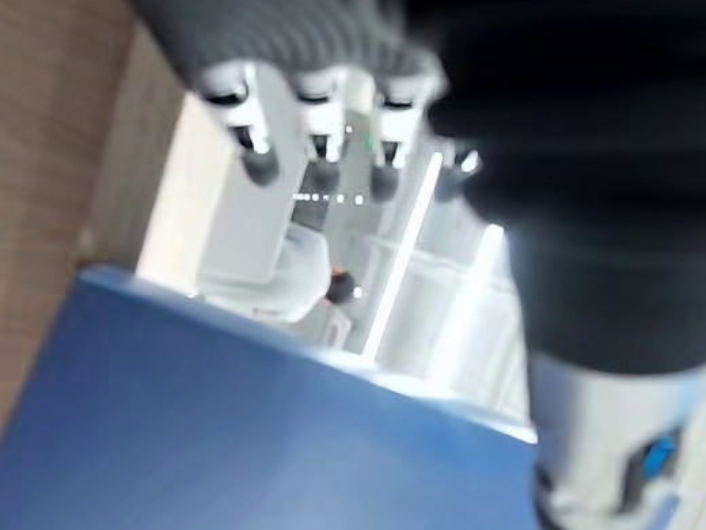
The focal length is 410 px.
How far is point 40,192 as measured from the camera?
118 millimetres

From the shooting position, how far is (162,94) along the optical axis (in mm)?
128

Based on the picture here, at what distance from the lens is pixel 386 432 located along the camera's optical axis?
88mm

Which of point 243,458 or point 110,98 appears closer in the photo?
point 243,458

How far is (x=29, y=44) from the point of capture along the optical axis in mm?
108

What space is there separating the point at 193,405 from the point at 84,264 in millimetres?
68

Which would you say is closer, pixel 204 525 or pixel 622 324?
pixel 622 324

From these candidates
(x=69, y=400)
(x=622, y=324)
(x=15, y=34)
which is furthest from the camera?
(x=15, y=34)

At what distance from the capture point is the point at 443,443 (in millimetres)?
87

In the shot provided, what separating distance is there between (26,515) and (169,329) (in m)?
0.051

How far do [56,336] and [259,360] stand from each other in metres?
0.036

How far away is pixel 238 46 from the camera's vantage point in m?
0.072

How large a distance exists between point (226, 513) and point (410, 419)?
1.73 inches

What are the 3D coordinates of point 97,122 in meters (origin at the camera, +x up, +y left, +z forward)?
(0.039, 0.070, 0.120)

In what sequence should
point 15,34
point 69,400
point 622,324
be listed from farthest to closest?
point 15,34, point 69,400, point 622,324

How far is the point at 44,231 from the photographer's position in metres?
0.121

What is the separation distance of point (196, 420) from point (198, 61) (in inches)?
2.70

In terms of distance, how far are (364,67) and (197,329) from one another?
0.197ft

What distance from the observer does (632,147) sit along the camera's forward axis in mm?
38

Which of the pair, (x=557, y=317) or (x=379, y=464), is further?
(x=379, y=464)

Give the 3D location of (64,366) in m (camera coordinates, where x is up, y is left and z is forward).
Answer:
(-0.019, 0.054, 0.079)

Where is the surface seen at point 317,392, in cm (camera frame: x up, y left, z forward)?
(-2.6, 0.7, 8.4)

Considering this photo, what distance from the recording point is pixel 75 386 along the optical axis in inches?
3.19
